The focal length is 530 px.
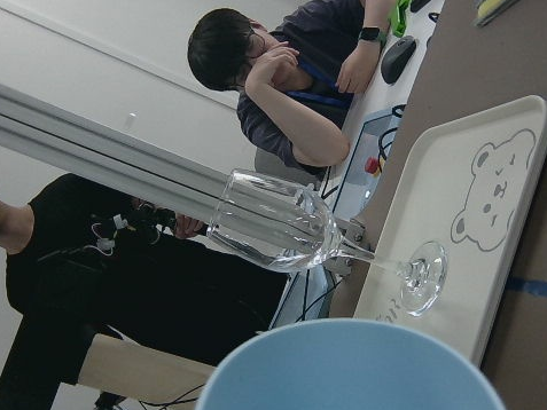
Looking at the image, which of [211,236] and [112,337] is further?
[112,337]

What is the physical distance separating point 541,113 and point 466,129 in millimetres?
113

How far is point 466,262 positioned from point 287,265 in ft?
0.477

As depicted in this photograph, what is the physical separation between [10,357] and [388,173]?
922 millimetres

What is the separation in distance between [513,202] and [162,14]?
7.869 ft

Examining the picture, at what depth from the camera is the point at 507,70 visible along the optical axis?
18.69 inches

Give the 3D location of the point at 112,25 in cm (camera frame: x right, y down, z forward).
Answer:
(-72.7, -81.6, 246.9)

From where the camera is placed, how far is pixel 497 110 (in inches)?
17.35

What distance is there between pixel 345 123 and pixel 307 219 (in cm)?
99.9

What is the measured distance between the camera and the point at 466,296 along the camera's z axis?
0.406 m

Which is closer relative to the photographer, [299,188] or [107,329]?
[299,188]

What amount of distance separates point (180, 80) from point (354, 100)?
1.333 metres

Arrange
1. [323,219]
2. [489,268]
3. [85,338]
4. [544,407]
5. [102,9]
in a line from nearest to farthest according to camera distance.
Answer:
[544,407]
[489,268]
[323,219]
[85,338]
[102,9]

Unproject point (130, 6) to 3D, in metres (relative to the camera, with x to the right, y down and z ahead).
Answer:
(-0.655, -0.912, 2.485)

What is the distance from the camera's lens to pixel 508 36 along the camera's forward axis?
1.629 ft

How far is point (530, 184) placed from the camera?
36.7cm

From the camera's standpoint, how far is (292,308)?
1.101 m

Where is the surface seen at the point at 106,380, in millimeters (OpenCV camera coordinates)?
(-365, 385, 1190)

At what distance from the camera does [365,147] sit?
3.404 feet

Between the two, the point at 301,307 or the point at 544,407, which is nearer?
the point at 544,407

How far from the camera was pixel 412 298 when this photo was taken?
482mm

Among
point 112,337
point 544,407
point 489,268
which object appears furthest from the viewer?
point 112,337

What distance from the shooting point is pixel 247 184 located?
0.422 m
